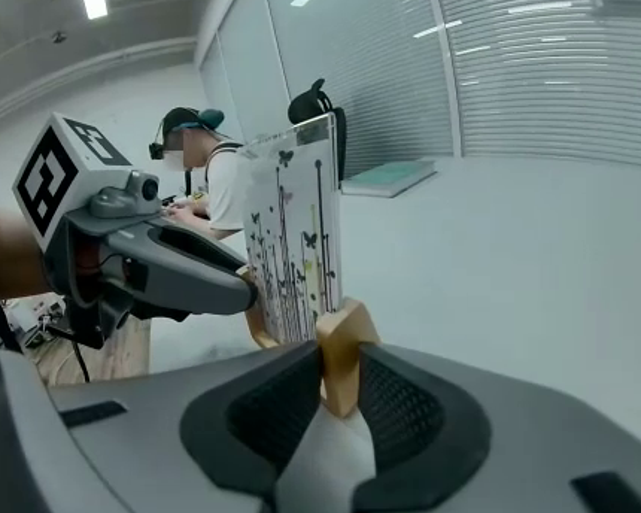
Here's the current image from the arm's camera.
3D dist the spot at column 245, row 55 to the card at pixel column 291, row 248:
231cm
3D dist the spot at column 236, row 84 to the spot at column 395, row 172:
220cm
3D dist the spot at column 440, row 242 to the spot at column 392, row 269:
9cm
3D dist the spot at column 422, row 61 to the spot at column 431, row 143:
34cm
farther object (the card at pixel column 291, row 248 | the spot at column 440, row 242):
The spot at column 440, row 242
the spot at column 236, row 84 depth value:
183cm
